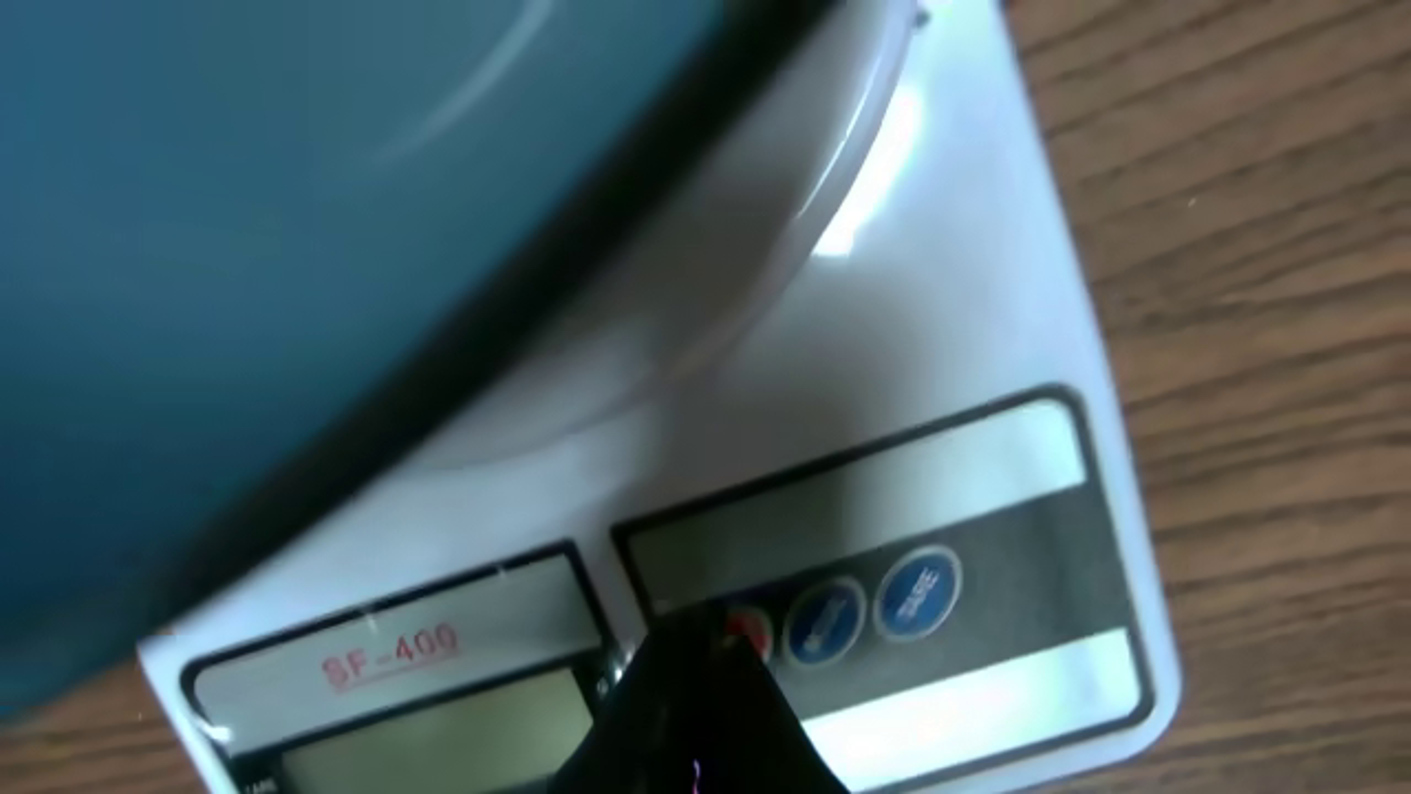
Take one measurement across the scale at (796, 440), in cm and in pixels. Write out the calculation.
True size ≈ 13.3 cm
Opposite edges: (223, 593), (1100, 349)
Size in pixels = √((1100 − 223)² + (593 − 349)²) = 910 px
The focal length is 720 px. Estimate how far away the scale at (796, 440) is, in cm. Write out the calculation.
Depth = focal length × true size / size in pixels = 720 × 13.3 / 910 = 10.5 cm
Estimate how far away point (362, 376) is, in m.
0.099
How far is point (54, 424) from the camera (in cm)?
10.2
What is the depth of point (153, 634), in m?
0.110
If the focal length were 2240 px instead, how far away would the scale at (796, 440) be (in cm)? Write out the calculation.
Depth = focal length × true size / size in pixels = 2240 × 13.3 / 910 = 32.7 cm
